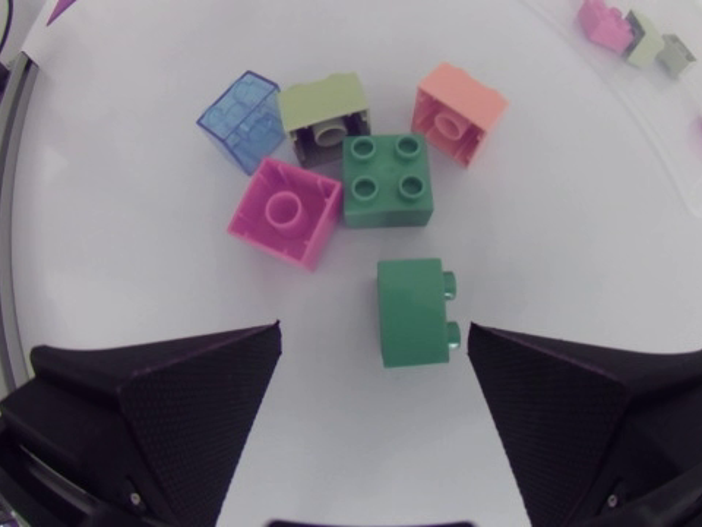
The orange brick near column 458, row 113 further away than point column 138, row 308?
No
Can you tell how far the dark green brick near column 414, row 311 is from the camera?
The distance between the lens and the dark green brick near column 414, row 311 is 95 millimetres.
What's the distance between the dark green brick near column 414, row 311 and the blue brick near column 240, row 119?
The distance separating the dark green brick near column 414, row 311 and the blue brick near column 240, row 119 is roughly 94 millimetres.
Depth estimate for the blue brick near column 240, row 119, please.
The blue brick near column 240, row 119 appears at a camera distance of 114 millimetres.
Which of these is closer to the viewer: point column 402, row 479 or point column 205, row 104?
Depth-wise, of point column 402, row 479 and point column 205, row 104, the nearer is point column 402, row 479.
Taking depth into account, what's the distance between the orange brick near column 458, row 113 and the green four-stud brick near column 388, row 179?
Between the orange brick near column 458, row 113 and the green four-stud brick near column 388, row 179, the distance is 36 millimetres.
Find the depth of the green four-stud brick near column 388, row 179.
The green four-stud brick near column 388, row 179 appears at a camera distance of 114 millimetres.
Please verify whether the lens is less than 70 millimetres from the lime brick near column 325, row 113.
No
